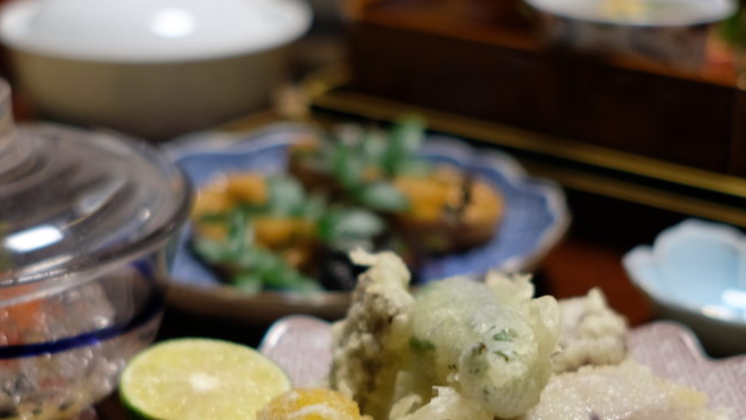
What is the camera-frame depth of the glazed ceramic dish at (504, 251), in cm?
63.3
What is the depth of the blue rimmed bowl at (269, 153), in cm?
63.3
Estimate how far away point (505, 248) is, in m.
0.617
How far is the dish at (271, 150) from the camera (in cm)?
63.3
